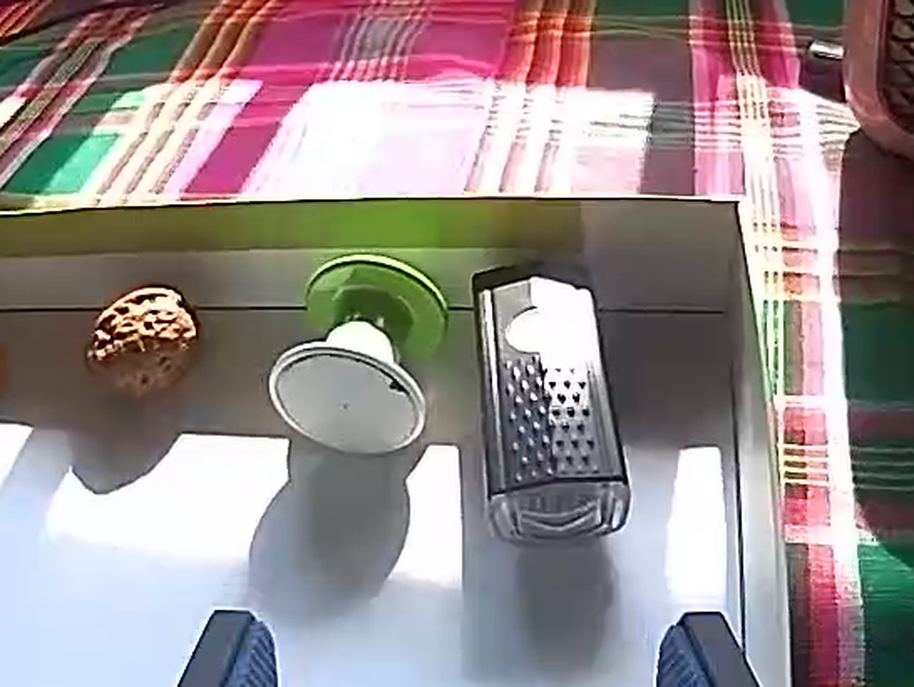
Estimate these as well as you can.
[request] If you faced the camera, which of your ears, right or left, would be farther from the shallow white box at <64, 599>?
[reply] left
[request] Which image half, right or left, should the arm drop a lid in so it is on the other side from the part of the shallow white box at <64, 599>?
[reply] right
